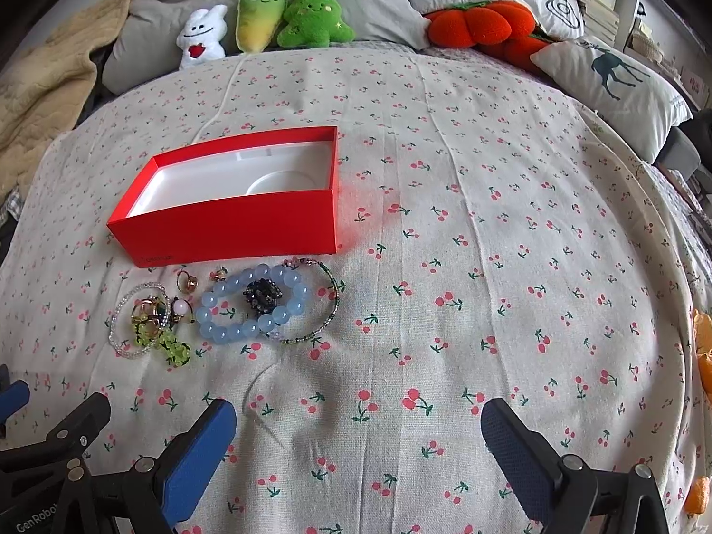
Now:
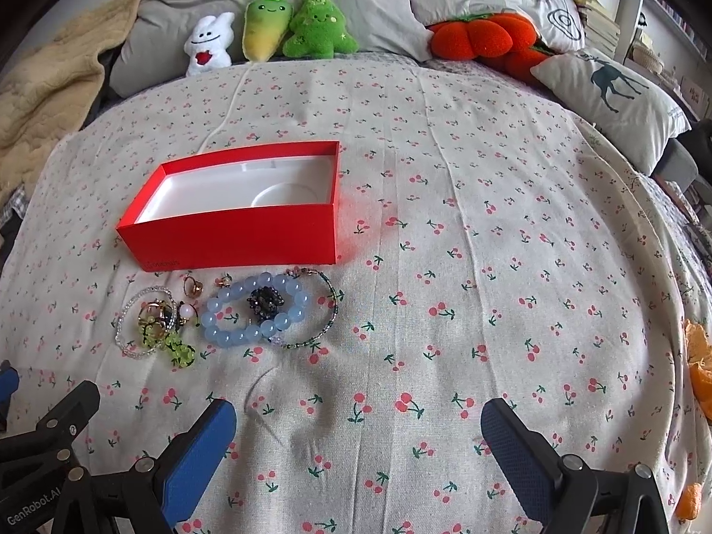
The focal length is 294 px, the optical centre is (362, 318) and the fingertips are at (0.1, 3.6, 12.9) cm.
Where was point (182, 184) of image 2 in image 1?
[175, 175]
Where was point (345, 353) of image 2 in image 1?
[347, 347]
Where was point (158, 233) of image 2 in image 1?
[151, 227]
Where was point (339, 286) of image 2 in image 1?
[340, 276]
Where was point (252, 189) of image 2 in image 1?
[247, 178]
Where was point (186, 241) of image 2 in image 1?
[179, 234]
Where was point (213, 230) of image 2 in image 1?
[207, 221]
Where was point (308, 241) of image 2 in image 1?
[306, 229]
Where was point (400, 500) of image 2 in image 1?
[409, 503]
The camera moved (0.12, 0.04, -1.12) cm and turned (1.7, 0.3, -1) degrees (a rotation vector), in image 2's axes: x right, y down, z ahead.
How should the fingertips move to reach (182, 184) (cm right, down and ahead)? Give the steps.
Match in image 1: (175, 175)
Lens distortion: too large to triangulate
Estimated depth ≈ 21.4 cm
Right of the camera ≈ -16.7 cm
Down from the camera ≈ -12.5 cm
From the fingertips = (right, down, depth) - fingertips = (-16.7, -12.5, 21.4) - (0.1, 3.6, 12.9) = (-16.8, -16.1, 8.5) cm
If I closed now, would that point be between the fingertips? no
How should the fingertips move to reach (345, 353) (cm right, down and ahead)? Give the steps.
Match in image 1: (347, 347)
Lens distortion: small
Corrected for the turn = (347, 347) rotated by (-1.7, -0.3, 1) degrees = (345, 356)
Parallax in y = 356 - 353 = 3 px, too small to triangulate
Estimated depth ≈ 18.9 cm
Right of the camera = (x - centre x) · depth / focal length = (345 - 362) · 18.9 / 294 = -1.1 cm
Down from the camera = (y - centre y) · depth / focal length = (353 - 318) · 18.9 / 294 = 2.2 cm
From the fingertips = (right, down, depth) - fingertips = (-1.1, 2.2, 18.9) - (0.1, 3.6, 12.9) = (-1.2, -1.4, 6.0) cm
If I closed now, would that point be between the fingertips? no
